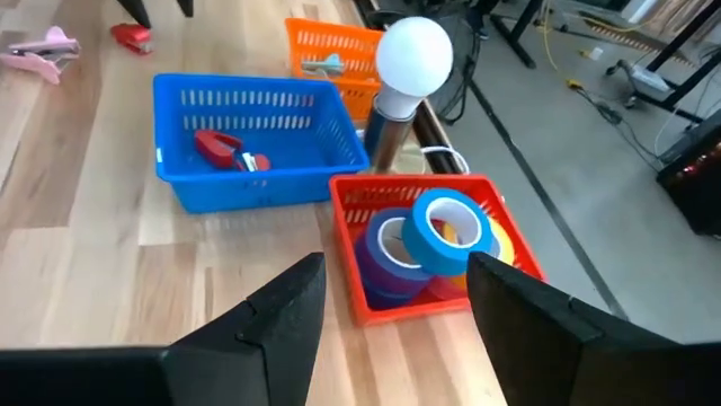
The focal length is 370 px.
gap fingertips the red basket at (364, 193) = 193 millimetres
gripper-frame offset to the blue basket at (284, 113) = left 91 millimetres, up 13 millimetres, forward 264 millimetres
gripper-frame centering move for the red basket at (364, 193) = left 13 millimetres, down 42 millimetres
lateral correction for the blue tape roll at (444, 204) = right
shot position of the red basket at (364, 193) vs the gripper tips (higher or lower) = higher
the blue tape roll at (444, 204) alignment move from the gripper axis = right 46 millimetres, down 40 millimetres
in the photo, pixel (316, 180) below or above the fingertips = above
